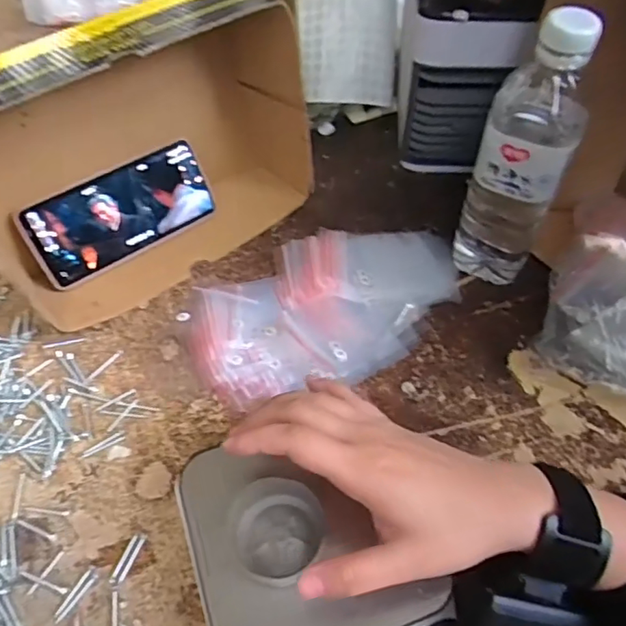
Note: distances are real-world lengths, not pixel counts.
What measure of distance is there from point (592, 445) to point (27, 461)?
0.410 meters

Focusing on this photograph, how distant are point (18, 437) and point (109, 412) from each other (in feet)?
0.217

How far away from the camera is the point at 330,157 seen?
23.49 inches

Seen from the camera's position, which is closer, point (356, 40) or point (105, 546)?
point (105, 546)

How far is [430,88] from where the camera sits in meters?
0.510

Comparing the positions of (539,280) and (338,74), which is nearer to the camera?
(539,280)

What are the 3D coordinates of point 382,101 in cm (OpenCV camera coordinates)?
(7.9, -24.3, 62.9)

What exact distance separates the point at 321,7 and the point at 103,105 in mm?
273

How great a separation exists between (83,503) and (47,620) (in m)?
0.072

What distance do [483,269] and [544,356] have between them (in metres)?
0.098

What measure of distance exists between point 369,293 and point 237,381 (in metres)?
0.139

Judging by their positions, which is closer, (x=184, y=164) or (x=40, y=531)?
(x=40, y=531)

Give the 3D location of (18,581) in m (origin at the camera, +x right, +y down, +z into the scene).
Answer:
(-0.188, 0.172, 0.346)

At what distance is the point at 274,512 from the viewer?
1.117ft

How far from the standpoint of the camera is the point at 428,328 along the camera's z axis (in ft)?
1.511

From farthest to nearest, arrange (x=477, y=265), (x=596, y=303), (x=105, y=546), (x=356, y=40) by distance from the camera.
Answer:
(x=356, y=40), (x=477, y=265), (x=596, y=303), (x=105, y=546)

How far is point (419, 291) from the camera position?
471mm

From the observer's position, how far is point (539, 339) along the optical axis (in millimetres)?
442

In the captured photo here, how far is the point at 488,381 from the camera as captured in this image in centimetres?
43.2

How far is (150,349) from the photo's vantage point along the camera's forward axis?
45.3 cm

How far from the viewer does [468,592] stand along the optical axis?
304 millimetres

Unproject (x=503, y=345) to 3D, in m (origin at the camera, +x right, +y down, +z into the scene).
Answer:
(0.156, 0.026, 0.450)

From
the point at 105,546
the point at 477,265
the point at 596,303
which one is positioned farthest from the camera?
the point at 477,265
